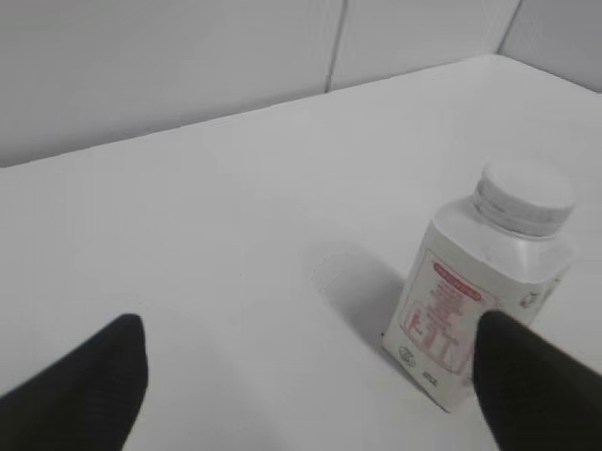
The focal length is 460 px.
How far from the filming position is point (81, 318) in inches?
11.29

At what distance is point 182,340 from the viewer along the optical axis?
11.21 inches

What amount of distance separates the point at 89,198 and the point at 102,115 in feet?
0.405

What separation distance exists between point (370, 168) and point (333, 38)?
21.4cm

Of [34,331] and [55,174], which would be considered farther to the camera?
[55,174]

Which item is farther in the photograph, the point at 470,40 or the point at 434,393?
the point at 470,40

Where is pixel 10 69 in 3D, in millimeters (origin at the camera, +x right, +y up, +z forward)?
(-235, 115, 374)

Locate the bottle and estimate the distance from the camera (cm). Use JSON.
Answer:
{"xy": [474, 300], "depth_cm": 23.0}

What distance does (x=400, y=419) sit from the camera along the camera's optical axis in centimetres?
27.1

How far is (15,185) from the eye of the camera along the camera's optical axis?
0.358 m

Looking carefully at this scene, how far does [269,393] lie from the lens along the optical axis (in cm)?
26.9

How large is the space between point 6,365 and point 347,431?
0.192 metres

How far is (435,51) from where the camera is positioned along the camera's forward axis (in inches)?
29.97

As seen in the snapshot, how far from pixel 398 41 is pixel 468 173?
0.904ft

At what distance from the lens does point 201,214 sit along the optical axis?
0.377 meters

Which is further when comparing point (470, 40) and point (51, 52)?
point (470, 40)

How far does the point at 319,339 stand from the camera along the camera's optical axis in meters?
0.303

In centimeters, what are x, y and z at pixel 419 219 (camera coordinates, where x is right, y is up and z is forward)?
(10.7, -0.6, 42.6)

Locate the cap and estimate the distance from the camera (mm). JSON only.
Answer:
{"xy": [525, 192], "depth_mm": 216}
